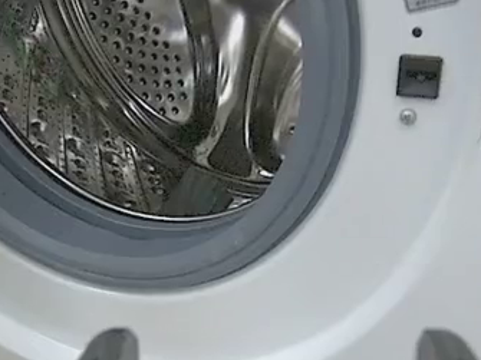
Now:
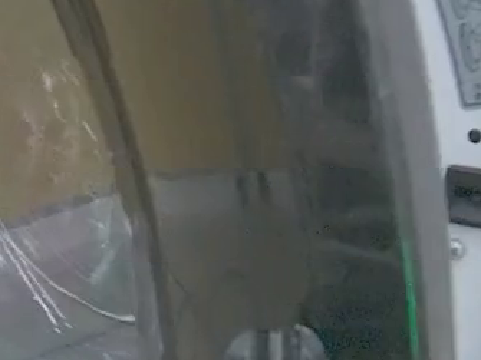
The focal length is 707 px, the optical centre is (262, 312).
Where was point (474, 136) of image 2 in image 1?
[416, 32]
